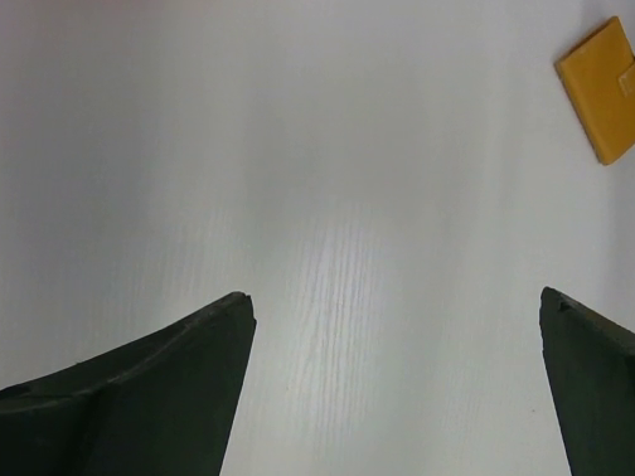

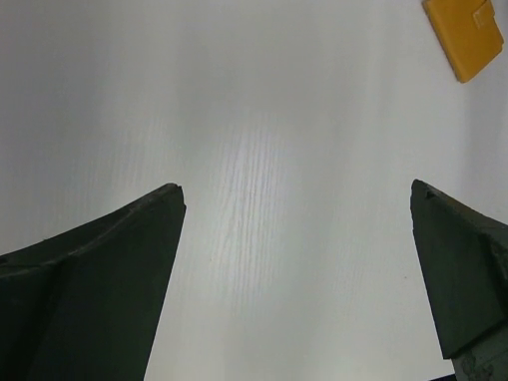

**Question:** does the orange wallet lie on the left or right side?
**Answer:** right

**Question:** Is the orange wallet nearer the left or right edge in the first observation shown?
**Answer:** right

